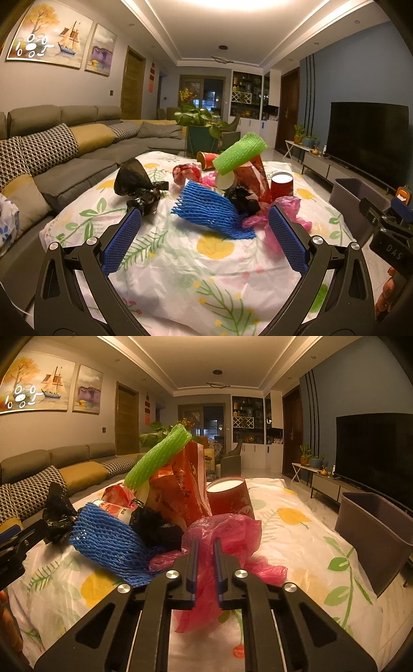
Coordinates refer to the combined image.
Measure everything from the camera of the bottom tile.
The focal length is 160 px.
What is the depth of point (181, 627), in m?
0.105
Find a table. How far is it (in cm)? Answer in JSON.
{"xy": [296, 532], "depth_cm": 21.5}
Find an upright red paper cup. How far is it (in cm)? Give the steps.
Location: (229, 498)
Endpoints: (210, 505), (249, 495)
Size in pixels = sqrt((249 - 210)^2 + (505 - 495)^2) = 40 px
Physical size: about 5.0 cm
Distance = focal length * physical size / size in pixels = 160 * 5.0 / 40 = 20.0 cm
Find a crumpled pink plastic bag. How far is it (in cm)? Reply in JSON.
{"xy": [227, 535], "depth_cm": 13.2}
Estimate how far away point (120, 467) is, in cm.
185.3
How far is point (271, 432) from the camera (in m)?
4.133
